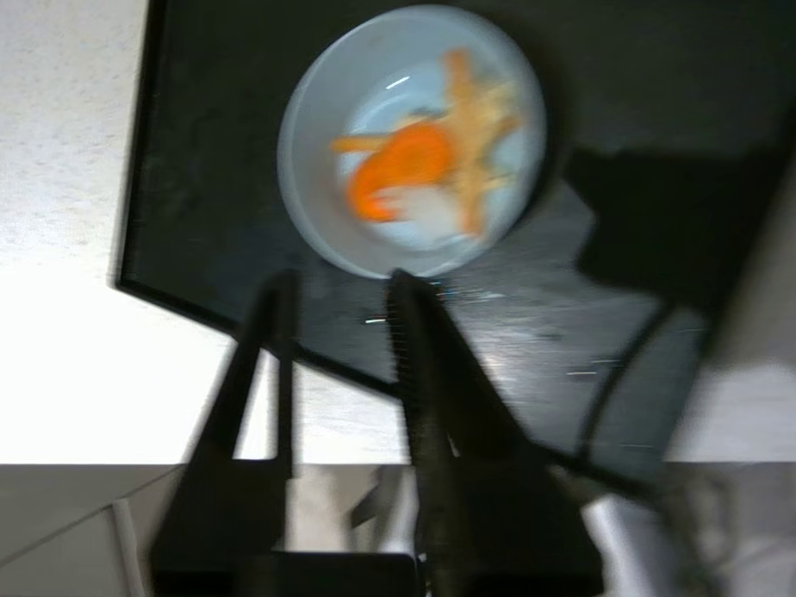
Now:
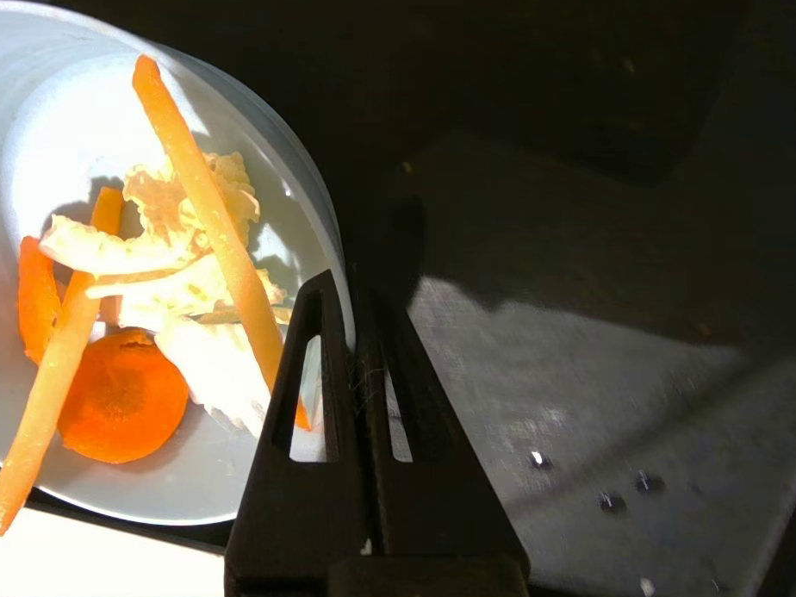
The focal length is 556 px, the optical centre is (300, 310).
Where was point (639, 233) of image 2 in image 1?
[616, 219]
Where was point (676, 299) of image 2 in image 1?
[629, 261]
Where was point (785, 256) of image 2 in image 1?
[687, 245]
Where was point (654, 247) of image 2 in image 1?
[622, 228]
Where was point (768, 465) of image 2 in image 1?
[666, 380]
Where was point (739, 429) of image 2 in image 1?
[652, 352]
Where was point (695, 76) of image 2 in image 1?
[655, 142]
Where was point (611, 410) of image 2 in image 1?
[581, 328]
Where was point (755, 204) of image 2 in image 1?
[676, 213]
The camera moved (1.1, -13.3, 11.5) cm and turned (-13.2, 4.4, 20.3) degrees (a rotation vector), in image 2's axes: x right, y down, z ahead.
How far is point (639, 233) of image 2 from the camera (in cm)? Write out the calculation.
Same point in image 1: (616, 219)
Lens distortion: small
Corrected for the turn = (616, 219) rotated by (13.2, -4.4, -20.3) degrees = (512, -17)
Shift in y = -17 - 233 = -250 px
Pixels from centre = -17 - 310 = -327 px
Depth = (focal length × move down - pixels from centre × move ahead) / shift = (556 × (-13.3) - (-327) × 11.5) / (-250) = (-7394.8 - (-3760.5)) / (-250) = -3634.3 / (-250) = 14.5 cm
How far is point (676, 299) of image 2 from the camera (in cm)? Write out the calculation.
Same point in image 1: (629, 261)
Lens distortion: small
Corrected for the turn = (629, 261) rotated by (13.2, -4.4, -20.3) degrees = (535, 24)
Shift in y = 24 - 299 = -275 px
Pixels from centre = 24 - 310 = -286 px
Depth = (focal length × move down - pixels from centre × move ahead) / shift = (556 × (-13.3) - (-286) × 11.5) / (-275) = (-7394.8 - (-3289)) / (-275) = -4105.8 / (-275) = 14.9 cm
